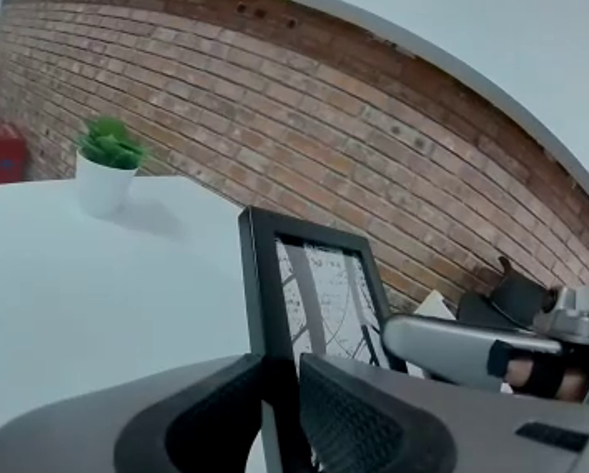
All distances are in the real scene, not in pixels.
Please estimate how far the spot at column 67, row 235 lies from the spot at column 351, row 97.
78.1 cm.

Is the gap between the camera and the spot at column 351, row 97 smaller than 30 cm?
No.

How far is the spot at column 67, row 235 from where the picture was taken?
28.9 cm.

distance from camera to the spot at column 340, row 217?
79.0 cm.

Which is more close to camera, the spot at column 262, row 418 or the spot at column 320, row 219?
The spot at column 262, row 418.

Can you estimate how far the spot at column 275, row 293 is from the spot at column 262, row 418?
5.9 cm.

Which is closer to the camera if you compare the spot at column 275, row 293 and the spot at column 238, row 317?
The spot at column 275, row 293.

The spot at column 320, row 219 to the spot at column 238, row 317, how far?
50.9 cm.

